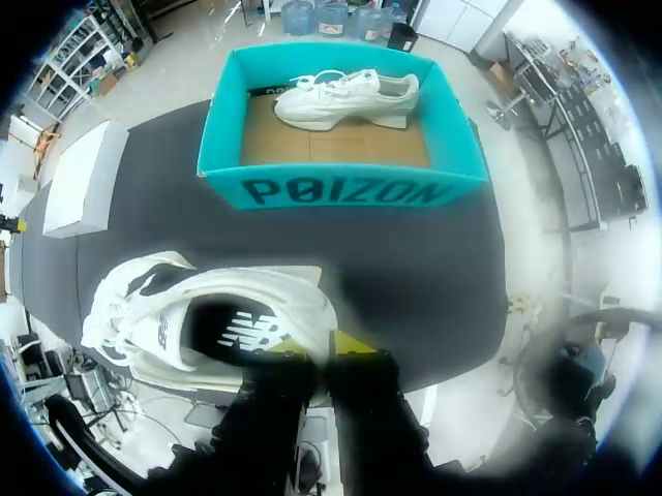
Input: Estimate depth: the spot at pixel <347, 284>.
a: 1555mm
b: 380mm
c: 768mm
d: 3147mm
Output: b
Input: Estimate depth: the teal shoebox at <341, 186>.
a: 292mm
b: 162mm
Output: a
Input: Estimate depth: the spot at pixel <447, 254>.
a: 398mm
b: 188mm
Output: a
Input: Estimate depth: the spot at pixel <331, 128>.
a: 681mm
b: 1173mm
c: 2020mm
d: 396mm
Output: d
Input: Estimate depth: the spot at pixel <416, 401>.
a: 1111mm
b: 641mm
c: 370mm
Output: a
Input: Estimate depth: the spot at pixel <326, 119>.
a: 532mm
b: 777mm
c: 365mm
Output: c
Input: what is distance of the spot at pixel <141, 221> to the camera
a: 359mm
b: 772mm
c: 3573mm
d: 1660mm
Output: a
